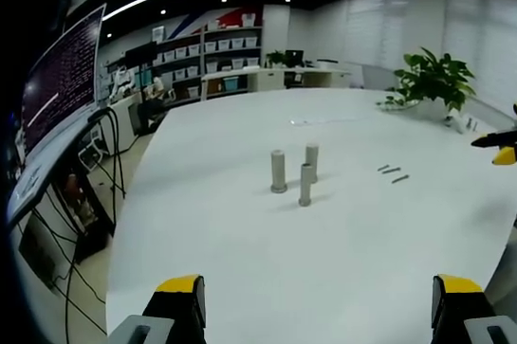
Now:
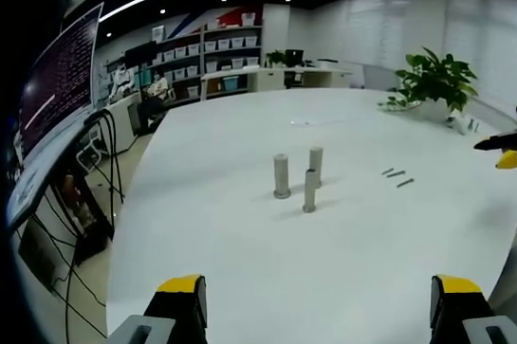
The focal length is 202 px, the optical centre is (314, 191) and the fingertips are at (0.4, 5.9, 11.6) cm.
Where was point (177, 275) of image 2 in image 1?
[176, 275]
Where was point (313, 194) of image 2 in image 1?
[309, 189]
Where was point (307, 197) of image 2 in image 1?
[303, 191]
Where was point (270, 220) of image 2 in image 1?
[268, 215]
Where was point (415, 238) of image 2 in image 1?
[410, 233]
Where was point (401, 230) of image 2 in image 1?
[396, 225]
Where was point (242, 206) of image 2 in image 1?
[240, 200]
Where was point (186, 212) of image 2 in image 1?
[185, 208]
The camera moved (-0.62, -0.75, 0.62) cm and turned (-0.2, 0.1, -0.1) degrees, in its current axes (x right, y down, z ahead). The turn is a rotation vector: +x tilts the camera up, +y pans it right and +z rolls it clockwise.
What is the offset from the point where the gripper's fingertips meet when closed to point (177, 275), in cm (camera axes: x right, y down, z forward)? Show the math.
Same point in image 1: (176, 275)
Lens distortion: too large to triangulate
Depth ≈ 18.0 cm
Right of the camera ≈ -15.9 cm
Down from the camera ≈ 9.7 cm
From the fingertips = (right, down, depth) − fingertips = (-15.9, 9.7, 18.0) − (0.4, 5.9, 11.6) = (-16.3, 3.8, 6.4) cm
Between the fingers? no
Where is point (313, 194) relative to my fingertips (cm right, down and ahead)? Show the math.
Same point in image 1: (309, 189)
Lens distortion: small
Corrected for the turn = (309, 189) rotated by (0.2, -0.1, 0.1) degrees = (309, 188)
Shift in y = 188 − 194 = -6 px, too small to triangulate
Depth ≈ 27.2 cm
Right of the camera = (x − centre x) × depth / focal length = (313 − 314) × 27.2 / 202 = -0.1 cm
Down from the camera = (y − centre y) × depth / focal length = (194 − 191) × 27.2 / 202 = 0.4 cm
From the fingertips = (right, down, depth) − fingertips = (-0.1, 0.4, 27.2) − (0.4, 5.9, 11.6) = (-0.5, -5.5, 15.6) cm
Between the fingers? no
